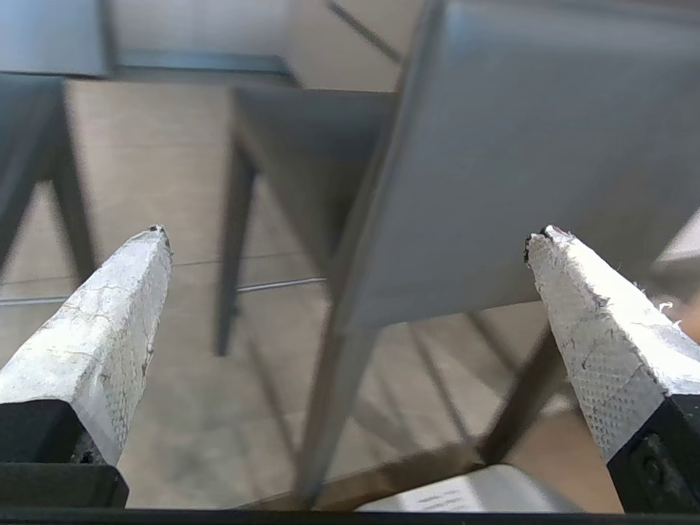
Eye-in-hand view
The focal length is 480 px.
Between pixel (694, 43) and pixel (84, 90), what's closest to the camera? Pixel (694, 43).
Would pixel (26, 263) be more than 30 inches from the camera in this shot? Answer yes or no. Yes.
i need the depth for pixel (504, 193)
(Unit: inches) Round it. 14 inches.
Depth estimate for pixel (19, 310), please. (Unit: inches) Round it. 36 inches.
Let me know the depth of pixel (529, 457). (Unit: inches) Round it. 38 inches.
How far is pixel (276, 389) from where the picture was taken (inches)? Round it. 37 inches.
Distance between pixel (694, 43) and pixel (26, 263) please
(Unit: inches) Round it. 47 inches.
